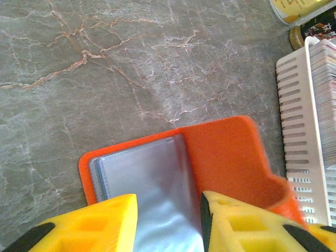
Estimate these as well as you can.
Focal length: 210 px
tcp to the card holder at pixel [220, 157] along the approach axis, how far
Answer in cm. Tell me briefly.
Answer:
Something like 3.0 centimeters.
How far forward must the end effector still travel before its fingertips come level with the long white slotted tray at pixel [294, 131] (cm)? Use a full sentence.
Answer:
The long white slotted tray at pixel [294, 131] is 13.5 centimeters ahead.
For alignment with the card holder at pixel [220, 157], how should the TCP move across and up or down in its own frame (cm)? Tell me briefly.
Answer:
I'd say 3.0 centimeters to the right and 0.5 centimeters up.
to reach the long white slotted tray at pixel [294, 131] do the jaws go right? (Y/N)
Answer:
Y
